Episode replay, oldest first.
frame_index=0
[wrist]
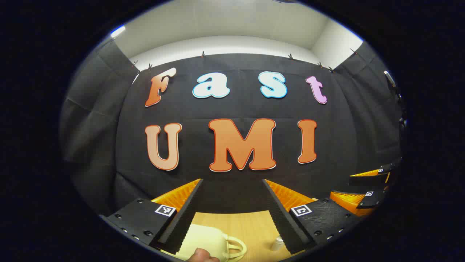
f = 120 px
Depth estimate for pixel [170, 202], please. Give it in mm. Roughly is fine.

73

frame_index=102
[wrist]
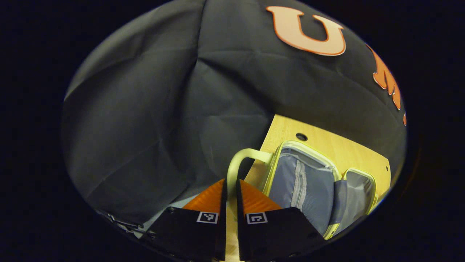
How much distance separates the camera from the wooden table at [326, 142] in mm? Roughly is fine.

392

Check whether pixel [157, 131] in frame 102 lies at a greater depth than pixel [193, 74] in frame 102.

nope

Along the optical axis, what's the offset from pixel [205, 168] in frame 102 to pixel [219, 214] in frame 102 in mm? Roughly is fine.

-719

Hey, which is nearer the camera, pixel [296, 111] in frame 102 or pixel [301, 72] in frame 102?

pixel [301, 72] in frame 102

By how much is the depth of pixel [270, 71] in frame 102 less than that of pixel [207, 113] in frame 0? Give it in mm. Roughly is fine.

301

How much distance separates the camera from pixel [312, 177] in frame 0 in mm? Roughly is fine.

681

